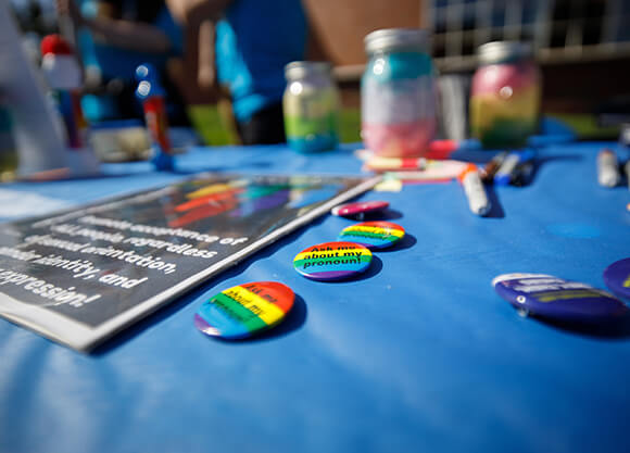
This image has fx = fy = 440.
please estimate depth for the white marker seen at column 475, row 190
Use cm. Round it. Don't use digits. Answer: Thirty-five centimetres
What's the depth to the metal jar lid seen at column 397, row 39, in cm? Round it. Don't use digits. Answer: Forty-five centimetres
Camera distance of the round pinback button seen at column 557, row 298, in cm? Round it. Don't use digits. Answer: Twenty-one centimetres
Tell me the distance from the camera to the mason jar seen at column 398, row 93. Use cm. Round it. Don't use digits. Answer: Forty-six centimetres
